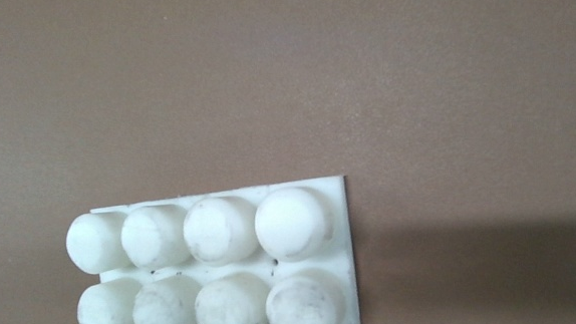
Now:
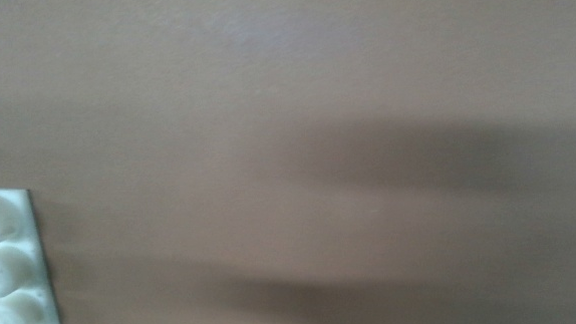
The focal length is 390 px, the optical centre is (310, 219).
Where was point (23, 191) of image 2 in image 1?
[341, 179]
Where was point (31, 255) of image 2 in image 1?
[346, 280]
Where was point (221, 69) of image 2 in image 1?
out of view
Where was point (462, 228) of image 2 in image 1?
out of view
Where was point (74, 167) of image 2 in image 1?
[425, 129]
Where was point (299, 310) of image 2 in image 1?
out of view
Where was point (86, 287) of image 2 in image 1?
out of view
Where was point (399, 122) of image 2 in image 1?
out of view
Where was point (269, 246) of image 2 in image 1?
out of view
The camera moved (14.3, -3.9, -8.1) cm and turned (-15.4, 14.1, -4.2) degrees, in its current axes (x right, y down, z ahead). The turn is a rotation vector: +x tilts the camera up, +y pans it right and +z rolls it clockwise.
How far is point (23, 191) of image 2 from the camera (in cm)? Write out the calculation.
Match in image 1: (341, 179)
Lens distortion: small
Corrected for the turn = (341, 179) rotated by (15.4, -14.1, 4.2) degrees = (250, 65)
Parallax in x = 250 - 23 = 227 px
Pixels from centre = 250 - 310 = -60 px
Depth = (focal length × move right - pixels from centre × move ahead) / parallax = (390 × 14.3 - (-60) × (-8.1)) / 227 = (5577 - 486) / 227 = 5091 / 227 = 22.4 cm
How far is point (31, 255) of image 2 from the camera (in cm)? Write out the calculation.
Match in image 1: (346, 280)
Lens distortion: small
Corrected for the turn = (346, 280) rotated by (15.4, -14.1, 4.2) degrees = (248, 173)
Parallax in x = 248 - 31 = 217 px
Pixels from centre = 248 - 310 = -62 px
Depth = (focal length × move right - pixels from centre × move ahead) / parallax = (390 × 14.3 - (-62) × (-8.1)) / 217 = (5577 - 502.2) / 217 = 5074.8 / 217 = 23.4 cm
